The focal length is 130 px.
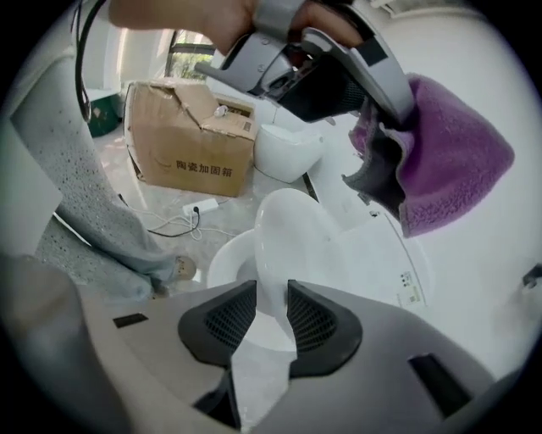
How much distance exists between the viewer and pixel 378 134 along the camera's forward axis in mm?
74

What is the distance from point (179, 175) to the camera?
0.699 meters

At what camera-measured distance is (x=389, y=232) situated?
0.363 meters

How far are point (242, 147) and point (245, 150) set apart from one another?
20mm

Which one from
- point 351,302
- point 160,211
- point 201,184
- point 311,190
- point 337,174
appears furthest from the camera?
point 311,190

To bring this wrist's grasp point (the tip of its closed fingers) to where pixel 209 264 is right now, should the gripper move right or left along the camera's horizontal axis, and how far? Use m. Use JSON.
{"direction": "left", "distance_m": 0.319}

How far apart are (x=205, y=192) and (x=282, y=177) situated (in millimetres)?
782

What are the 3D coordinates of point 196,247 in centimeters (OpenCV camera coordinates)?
(-41.1, 15.9, 62.6)

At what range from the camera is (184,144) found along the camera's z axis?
0.562 meters

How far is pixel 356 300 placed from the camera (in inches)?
2.39

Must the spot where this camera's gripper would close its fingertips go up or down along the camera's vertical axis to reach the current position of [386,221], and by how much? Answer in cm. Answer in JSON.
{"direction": "up", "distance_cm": 4.2}

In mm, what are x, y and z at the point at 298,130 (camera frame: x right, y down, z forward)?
(349, -1154, 1473)

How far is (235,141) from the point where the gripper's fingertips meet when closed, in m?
0.719

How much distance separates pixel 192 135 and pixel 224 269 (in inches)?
27.09

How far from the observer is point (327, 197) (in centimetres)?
114.5

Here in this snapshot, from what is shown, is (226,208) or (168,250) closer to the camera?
(168,250)

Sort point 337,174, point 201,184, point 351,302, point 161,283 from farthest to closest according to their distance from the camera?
point 337,174 > point 201,184 > point 161,283 > point 351,302

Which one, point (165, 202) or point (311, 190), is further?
point (311, 190)

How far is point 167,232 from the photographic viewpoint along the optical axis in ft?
1.955

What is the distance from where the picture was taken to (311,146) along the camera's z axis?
3.318 feet

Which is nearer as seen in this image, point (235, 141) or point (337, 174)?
point (235, 141)

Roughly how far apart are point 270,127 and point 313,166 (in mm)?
687

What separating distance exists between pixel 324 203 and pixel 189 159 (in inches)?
44.98

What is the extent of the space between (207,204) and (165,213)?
0.896 ft

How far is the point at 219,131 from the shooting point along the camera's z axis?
56.3cm

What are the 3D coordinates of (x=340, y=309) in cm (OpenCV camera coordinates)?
(3.6, 4.8, 5.4)

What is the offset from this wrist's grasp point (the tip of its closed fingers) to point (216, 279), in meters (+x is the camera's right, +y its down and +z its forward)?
(-0.111, 0.076, 0.139)
